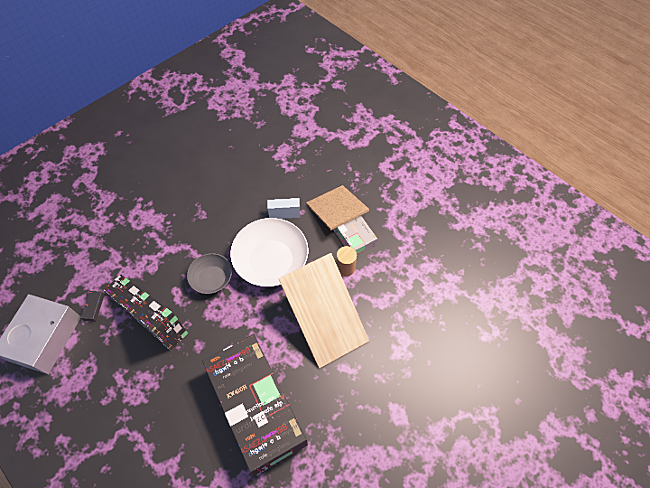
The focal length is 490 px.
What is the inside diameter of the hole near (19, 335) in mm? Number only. 39
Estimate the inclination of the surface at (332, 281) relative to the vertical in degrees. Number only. 55
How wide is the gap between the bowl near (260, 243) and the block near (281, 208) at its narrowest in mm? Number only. 24
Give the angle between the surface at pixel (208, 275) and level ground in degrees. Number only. 0
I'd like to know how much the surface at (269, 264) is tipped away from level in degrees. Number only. 0
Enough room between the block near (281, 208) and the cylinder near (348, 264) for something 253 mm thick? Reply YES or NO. NO.
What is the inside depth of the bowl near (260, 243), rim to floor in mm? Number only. 34
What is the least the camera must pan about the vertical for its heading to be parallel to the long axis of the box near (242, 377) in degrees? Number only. 29
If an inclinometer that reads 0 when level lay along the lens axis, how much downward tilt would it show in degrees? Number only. 61
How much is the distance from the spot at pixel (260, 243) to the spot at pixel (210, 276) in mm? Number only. 115
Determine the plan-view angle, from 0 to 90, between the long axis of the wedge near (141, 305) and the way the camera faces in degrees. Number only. 51
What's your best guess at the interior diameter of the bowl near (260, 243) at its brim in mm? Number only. 143
